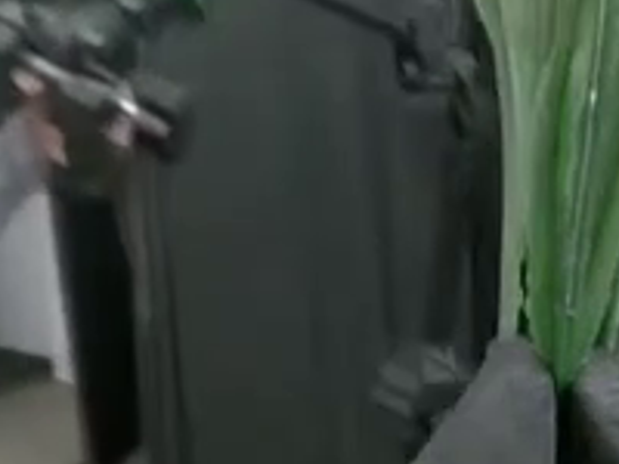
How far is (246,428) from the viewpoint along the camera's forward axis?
8.364 feet

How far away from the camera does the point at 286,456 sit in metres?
2.611

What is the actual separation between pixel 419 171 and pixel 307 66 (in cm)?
40.8

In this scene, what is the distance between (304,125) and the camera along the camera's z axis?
2.478 meters

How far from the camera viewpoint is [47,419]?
3.559m

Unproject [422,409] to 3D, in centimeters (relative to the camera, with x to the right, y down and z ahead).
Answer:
(9.9, 15.2, 85.4)

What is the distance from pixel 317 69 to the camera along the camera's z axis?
2.473m

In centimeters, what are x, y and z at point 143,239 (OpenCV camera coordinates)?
(-36.7, 1.6, 239.2)

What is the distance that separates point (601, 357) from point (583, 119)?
2.7 cm

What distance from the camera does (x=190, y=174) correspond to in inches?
94.44

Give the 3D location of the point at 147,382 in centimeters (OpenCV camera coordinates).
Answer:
(-37.2, 35.6, 248.2)

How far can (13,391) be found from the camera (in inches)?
152.36

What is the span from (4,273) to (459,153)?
338.8 centimetres

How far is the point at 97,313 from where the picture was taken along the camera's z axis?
2.809m

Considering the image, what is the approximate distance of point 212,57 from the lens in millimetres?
2377

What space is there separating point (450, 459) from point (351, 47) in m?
2.470

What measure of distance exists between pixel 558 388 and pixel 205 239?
2354 mm

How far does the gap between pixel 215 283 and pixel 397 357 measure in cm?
159.5
